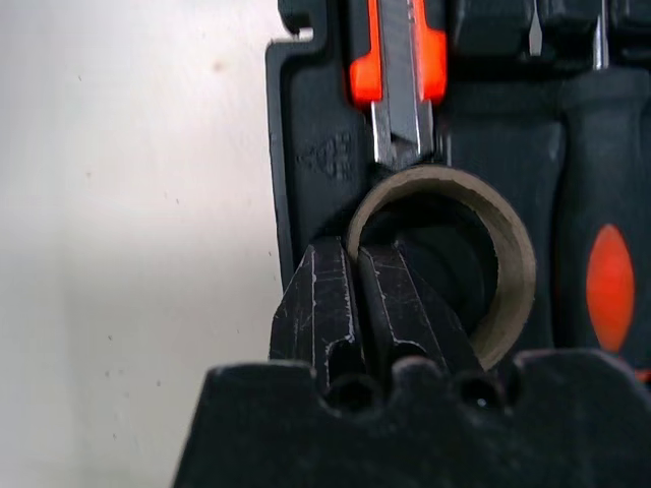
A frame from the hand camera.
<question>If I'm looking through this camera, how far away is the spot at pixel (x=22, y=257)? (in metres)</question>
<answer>0.130</answer>
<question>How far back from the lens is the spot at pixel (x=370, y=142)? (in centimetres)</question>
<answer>11.0</answer>
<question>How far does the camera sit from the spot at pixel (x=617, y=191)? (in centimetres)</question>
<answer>10.8</answer>
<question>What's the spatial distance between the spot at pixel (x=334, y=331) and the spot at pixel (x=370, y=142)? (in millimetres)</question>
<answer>63</answer>
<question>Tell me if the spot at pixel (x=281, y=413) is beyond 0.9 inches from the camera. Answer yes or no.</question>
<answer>Yes</answer>
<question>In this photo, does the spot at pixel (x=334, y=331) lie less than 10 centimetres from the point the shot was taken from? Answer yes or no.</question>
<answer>Yes</answer>
